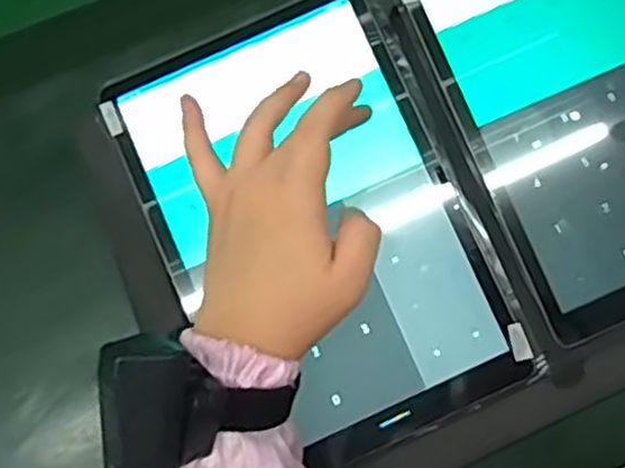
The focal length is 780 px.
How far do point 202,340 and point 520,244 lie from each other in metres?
0.182

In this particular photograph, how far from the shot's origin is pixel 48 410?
1.678 ft

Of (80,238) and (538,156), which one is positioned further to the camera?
(80,238)

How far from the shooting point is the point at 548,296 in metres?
0.430

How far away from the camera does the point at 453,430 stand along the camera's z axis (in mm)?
436

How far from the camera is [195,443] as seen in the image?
1.193ft

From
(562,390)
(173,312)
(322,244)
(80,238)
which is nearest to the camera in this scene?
(322,244)

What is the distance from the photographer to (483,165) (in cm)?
43.9

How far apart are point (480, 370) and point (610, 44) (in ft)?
0.672

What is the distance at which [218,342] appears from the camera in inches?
14.96

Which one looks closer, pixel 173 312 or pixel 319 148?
pixel 319 148

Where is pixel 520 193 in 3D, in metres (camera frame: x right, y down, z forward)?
(0.119, -0.023, 0.435)

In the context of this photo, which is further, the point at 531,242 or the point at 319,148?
the point at 531,242

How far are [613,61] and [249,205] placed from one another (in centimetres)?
22.7

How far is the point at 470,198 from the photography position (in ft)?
1.464

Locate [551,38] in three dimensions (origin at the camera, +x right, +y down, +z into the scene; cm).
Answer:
(14.2, -11.7, 44.3)

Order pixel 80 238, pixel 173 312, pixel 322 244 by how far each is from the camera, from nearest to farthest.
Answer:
1. pixel 322 244
2. pixel 173 312
3. pixel 80 238

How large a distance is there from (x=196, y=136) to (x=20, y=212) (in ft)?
0.544

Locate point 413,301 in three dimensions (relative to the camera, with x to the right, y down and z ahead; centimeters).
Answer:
(5.8, 3.8, 44.0)

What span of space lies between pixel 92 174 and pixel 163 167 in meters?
0.041

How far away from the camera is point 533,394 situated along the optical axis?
1.387 feet

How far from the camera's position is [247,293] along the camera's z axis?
0.370 metres

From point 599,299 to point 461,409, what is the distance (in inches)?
3.94
